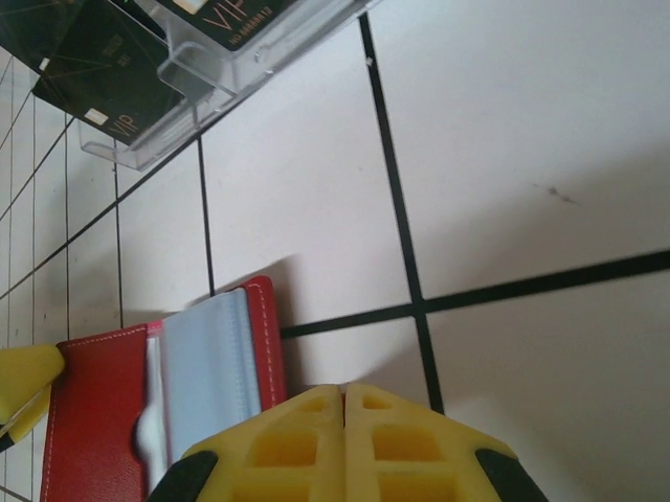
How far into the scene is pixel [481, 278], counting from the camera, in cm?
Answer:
Roughly 10.1 centimetres from the viewpoint.
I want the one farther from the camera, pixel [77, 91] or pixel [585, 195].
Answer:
Pixel [77, 91] is further.
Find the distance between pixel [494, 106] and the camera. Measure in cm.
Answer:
Depth: 10.1 centimetres.
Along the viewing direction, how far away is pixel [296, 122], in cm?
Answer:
Roughly 15.0 centimetres.
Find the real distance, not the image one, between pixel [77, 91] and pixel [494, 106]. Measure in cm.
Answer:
About 19.3 centimetres apart.
